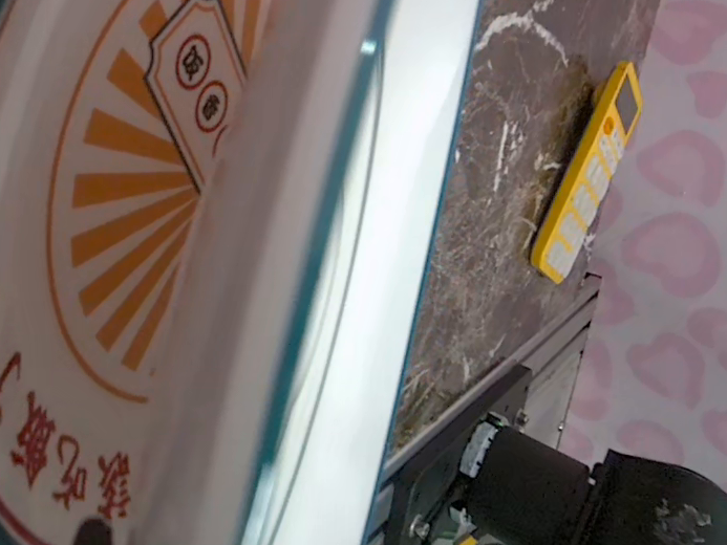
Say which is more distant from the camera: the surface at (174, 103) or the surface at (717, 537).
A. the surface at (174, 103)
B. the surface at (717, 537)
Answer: B
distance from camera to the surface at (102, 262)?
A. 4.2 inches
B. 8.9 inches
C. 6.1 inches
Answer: C
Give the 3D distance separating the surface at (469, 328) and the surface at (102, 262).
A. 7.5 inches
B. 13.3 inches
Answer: B
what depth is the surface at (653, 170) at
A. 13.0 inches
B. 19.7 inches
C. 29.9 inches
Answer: C
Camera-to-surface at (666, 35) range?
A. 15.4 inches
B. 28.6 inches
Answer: B
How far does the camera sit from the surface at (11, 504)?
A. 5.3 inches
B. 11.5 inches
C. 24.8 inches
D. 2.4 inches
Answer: A
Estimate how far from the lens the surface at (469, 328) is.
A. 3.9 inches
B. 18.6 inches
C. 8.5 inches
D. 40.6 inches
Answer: B
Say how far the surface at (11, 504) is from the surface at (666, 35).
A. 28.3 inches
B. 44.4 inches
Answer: A
